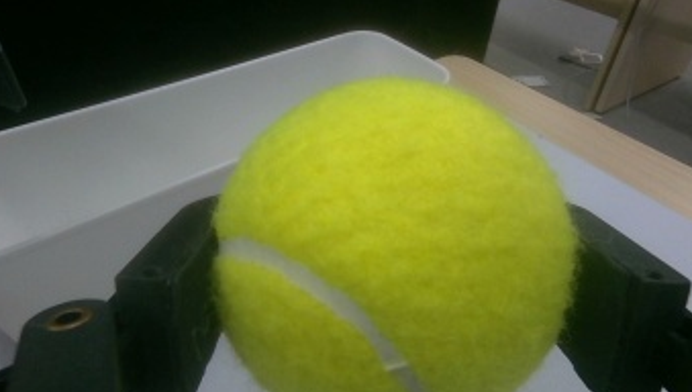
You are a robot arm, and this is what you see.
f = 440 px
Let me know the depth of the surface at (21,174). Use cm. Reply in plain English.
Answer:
Measured from the camera, the surface at (21,174) is 24.3cm away.
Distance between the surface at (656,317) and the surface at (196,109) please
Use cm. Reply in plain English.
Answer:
Going straight from the surface at (656,317) to the surface at (196,109) covers 26.7cm.
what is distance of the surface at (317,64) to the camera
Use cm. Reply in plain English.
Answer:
Seen from the camera, the surface at (317,64) lies at a depth of 31.7cm.
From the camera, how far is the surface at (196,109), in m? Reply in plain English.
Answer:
The surface at (196,109) sits 0.282m from the camera.
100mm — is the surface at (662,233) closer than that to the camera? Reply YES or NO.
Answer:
NO
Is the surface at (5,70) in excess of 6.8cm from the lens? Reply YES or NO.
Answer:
YES
